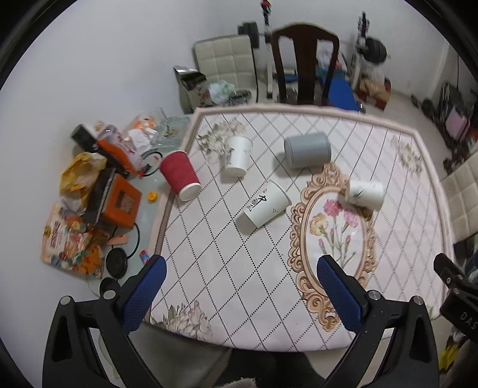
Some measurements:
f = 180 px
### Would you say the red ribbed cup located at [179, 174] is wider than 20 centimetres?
No.

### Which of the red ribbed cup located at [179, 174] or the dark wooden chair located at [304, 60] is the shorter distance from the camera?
red ribbed cup

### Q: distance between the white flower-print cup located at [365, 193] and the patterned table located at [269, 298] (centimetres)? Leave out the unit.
29.9

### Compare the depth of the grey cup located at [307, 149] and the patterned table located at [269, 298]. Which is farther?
grey cup

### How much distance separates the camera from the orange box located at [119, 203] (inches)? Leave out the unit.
15.5

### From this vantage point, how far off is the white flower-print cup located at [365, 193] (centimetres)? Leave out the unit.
32.9

